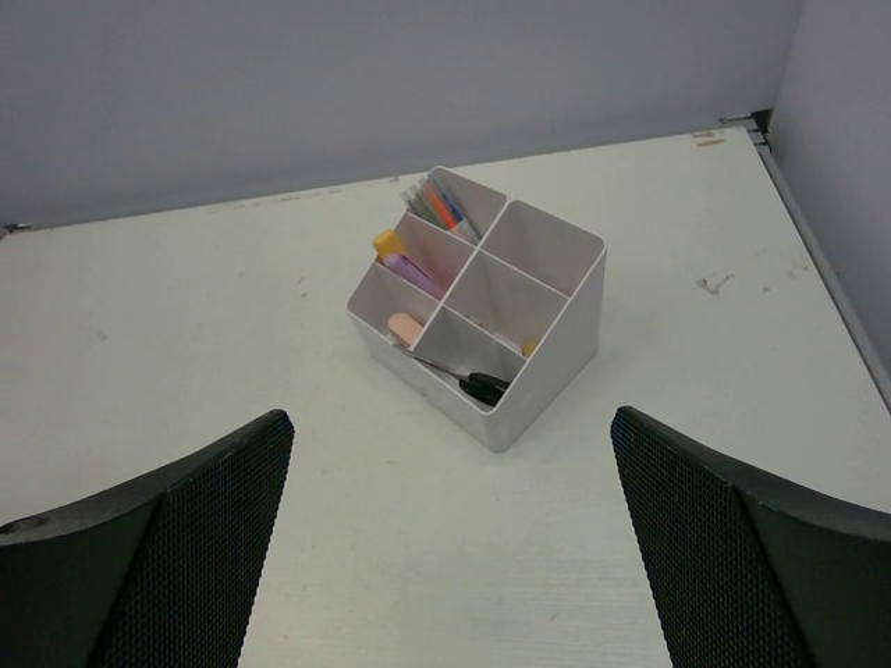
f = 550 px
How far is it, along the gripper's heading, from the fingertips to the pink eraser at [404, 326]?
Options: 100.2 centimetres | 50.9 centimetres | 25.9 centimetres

25.9 centimetres

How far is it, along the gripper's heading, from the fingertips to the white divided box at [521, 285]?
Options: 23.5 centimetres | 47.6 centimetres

23.5 centimetres

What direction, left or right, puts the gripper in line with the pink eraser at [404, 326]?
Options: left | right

left

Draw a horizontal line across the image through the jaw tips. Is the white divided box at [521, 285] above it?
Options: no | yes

yes

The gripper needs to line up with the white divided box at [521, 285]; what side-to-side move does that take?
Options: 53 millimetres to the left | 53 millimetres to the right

53 millimetres to the right

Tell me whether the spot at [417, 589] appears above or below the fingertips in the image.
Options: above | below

below

